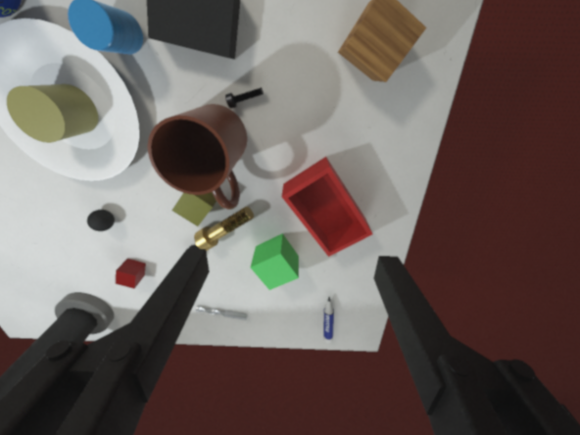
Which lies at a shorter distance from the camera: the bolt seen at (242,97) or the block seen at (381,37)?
block
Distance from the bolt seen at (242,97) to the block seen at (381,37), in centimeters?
14.3
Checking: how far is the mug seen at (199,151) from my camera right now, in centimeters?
30.6
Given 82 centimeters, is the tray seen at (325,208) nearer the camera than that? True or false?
true
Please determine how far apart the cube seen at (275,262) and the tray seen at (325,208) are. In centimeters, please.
9.8
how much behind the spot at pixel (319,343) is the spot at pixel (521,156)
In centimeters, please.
55.3
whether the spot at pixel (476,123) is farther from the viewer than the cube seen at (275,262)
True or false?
true
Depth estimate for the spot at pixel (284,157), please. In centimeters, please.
31.0
